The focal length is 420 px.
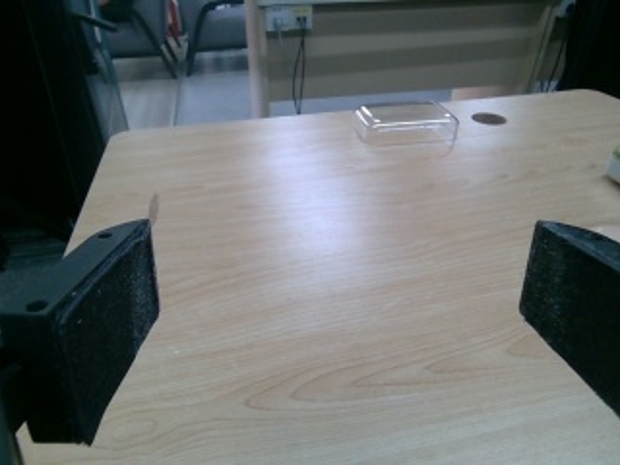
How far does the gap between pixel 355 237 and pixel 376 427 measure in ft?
0.582

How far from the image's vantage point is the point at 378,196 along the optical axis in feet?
1.425

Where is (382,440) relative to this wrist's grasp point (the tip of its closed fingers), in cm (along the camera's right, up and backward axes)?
(3.3, -11.0, -11.5)

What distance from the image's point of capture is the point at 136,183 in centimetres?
47.0

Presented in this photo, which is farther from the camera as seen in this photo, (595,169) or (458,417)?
(595,169)

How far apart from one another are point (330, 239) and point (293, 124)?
27.9 cm

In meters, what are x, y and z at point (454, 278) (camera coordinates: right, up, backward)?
(0.113, -0.036, -0.332)

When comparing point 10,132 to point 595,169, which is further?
point 10,132

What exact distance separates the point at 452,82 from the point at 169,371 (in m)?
1.747

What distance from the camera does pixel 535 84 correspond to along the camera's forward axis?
1.775 m

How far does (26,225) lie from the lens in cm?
148.4

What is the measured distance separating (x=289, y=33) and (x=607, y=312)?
5.343 ft

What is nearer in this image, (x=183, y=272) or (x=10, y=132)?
(x=183, y=272)

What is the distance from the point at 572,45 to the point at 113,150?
1770mm

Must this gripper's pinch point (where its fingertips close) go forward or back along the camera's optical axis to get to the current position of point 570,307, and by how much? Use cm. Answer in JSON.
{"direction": "back", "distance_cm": 2.9}

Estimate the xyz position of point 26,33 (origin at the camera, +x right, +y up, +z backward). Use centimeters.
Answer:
(-81.9, 57.3, -117.7)

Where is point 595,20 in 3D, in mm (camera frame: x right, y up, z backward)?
(1022, 760, -1527)

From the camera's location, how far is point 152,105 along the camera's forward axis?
2.627m

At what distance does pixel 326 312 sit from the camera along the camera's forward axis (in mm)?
304

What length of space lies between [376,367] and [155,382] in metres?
0.138

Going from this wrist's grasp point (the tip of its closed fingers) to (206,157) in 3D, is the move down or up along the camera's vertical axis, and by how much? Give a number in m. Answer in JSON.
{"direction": "up", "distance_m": 0.095}

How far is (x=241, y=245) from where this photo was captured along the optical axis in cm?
37.2

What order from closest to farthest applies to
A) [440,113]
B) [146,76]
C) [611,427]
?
[611,427] < [440,113] < [146,76]

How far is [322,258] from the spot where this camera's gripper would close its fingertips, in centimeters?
24.4

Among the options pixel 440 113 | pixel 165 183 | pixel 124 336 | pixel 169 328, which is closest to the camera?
pixel 124 336

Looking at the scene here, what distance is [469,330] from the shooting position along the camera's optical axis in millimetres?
289

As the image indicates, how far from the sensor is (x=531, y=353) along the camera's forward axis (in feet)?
0.892
